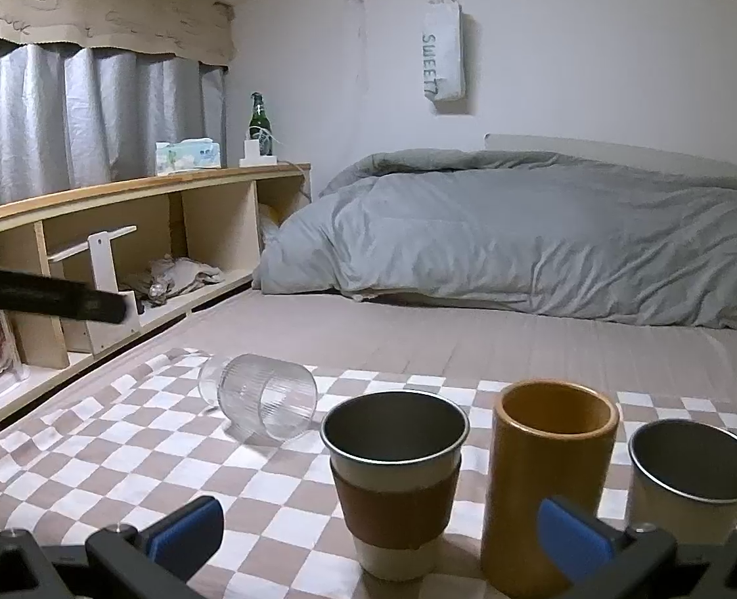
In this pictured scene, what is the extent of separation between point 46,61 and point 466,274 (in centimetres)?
113.9

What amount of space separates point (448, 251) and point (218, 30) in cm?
115.4

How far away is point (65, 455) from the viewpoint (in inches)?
16.54

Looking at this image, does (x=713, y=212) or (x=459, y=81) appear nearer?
(x=713, y=212)

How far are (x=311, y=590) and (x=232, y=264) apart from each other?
1177mm

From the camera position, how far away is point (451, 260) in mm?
1102

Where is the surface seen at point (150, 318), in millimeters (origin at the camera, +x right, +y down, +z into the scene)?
(-445, 28, 934)

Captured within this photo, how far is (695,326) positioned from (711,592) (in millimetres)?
1122

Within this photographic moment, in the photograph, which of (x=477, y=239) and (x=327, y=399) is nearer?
(x=327, y=399)

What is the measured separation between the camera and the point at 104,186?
77.6 cm

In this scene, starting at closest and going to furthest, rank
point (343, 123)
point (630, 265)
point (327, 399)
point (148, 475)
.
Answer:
point (148, 475) → point (327, 399) → point (630, 265) → point (343, 123)

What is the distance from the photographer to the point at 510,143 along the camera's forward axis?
1371 mm

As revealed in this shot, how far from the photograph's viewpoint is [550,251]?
105.9 centimetres

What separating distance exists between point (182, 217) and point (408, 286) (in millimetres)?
725

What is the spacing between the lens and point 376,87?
145.6 centimetres

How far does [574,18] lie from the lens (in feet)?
4.002

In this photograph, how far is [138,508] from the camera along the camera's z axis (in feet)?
1.136

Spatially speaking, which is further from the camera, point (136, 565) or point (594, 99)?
point (594, 99)

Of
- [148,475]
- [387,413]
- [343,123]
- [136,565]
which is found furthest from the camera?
[343,123]

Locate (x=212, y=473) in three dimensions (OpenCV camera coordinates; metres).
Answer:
(-0.140, 0.150, 0.398)

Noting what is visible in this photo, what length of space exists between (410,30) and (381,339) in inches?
40.58

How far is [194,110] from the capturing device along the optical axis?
144.8 centimetres

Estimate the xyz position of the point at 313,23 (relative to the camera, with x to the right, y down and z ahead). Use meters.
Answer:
(-0.186, -0.932, 1.450)
